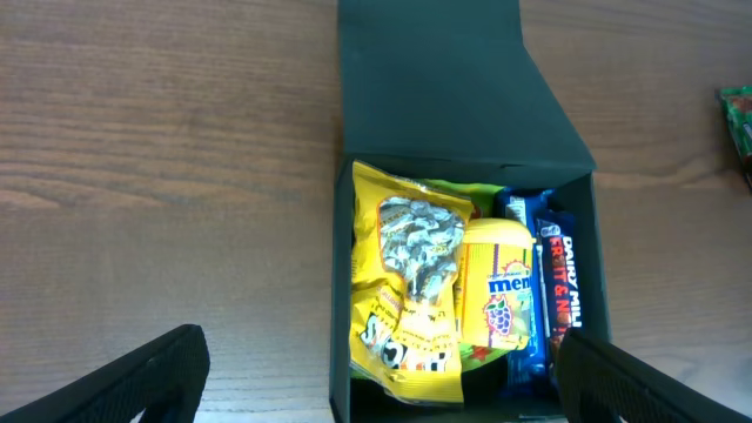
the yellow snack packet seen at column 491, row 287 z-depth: 27.1 cm
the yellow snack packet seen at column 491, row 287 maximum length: 9.2 cm
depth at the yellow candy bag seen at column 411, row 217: 26.6 cm
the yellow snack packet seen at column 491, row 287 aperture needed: 5.6 cm
